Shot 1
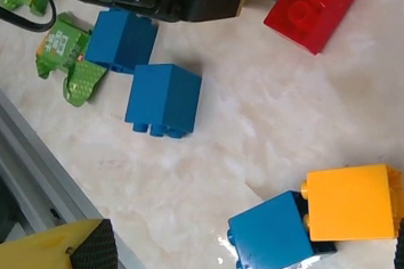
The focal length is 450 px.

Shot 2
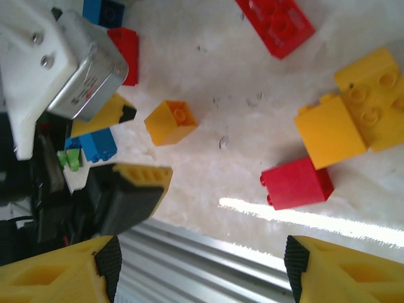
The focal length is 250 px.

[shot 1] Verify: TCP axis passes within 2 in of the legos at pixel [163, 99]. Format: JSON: {"value": false}
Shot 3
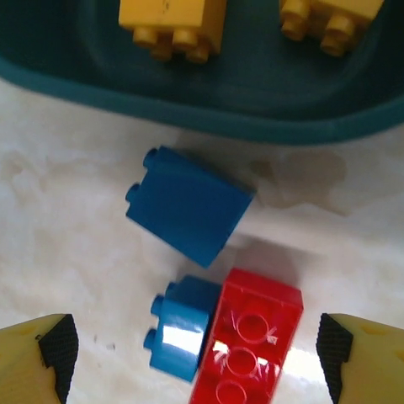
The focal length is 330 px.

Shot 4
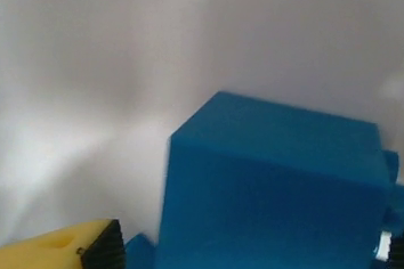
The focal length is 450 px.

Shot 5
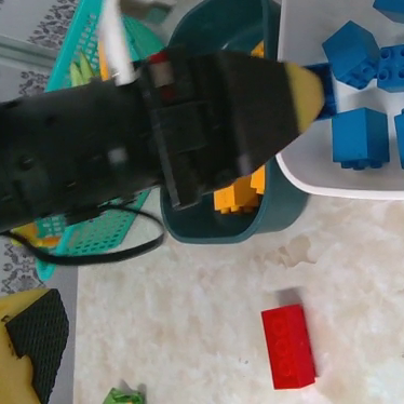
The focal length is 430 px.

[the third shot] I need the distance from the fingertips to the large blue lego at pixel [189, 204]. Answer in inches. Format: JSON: {"value_in": 1.8}
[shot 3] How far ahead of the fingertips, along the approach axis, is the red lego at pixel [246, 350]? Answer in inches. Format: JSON {"value_in": 1.0}
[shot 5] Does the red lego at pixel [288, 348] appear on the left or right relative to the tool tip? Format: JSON {"value": "right"}
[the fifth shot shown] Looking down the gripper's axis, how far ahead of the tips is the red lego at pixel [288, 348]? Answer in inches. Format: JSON {"value_in": 7.0}
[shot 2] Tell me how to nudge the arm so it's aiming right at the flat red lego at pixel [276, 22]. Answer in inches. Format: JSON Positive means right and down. {"right_in": 2.1, "down_in": -3.2}
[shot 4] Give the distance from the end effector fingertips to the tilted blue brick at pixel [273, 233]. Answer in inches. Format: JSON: {"value_in": 0.7}
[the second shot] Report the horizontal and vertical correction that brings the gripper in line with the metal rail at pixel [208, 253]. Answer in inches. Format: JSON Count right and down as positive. {"right_in": 0.3, "down_in": 5.8}
